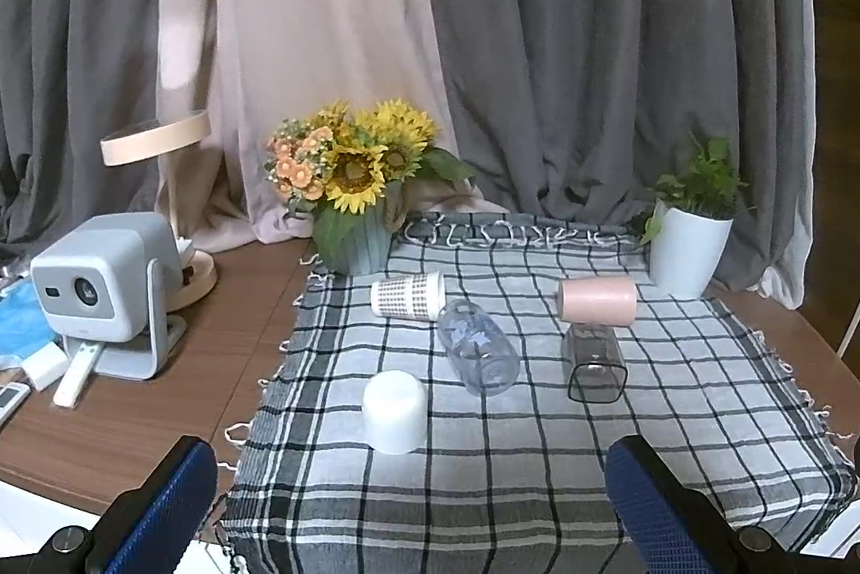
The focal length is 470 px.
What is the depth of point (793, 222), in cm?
63.8
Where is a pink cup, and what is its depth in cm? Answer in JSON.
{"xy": [597, 302], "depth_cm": 61.1}
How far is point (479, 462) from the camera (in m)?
0.443
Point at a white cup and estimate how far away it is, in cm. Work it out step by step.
Position in the image: (393, 410)
Opposite edges: (392, 455), (395, 370)
Apparent size = √((395 − 392)² + (455 − 370)²) = 85 px
Real size ≈ 8.4 cm
Distance = focal length × real size ÷ apparent size = 470 × 8.4 ÷ 85 = 46.4 cm
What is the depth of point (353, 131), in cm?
59.8
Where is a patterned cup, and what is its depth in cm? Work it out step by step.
Position in the image: (408, 295)
Opposite edges: (369, 300), (445, 296)
Apparent size = √((445 − 369)² + (300 − 296)²) = 76 px
Real size ≈ 10.2 cm
Distance = focal length × real size ÷ apparent size = 470 × 10.2 ÷ 76 = 63.1 cm
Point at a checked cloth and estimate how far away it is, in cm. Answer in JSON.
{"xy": [493, 475], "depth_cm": 42.8}
